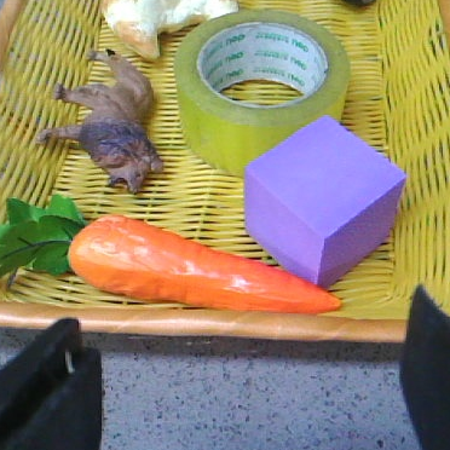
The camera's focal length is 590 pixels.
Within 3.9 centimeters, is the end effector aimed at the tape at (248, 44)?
Yes.
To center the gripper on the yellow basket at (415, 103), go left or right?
Right.
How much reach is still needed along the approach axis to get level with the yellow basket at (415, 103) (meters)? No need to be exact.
About 0.28 meters.
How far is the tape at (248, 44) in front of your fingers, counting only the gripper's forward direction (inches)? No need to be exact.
About 13 inches.
